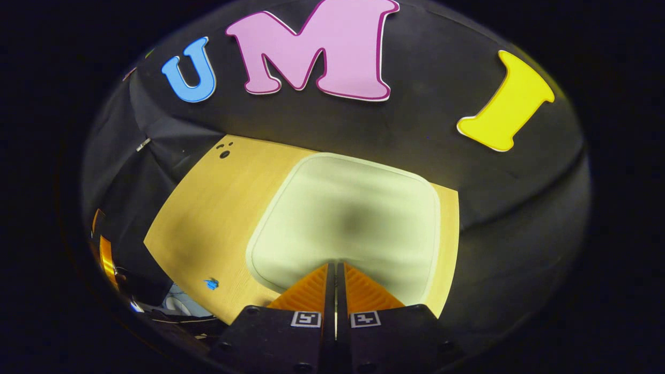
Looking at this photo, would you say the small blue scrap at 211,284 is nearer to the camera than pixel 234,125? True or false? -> true
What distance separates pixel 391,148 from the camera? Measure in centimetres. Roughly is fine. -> 46cm
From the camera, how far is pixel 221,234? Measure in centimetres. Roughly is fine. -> 47cm
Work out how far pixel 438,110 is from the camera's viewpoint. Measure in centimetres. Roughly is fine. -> 27cm
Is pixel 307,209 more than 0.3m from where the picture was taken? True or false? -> false
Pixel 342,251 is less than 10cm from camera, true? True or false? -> false
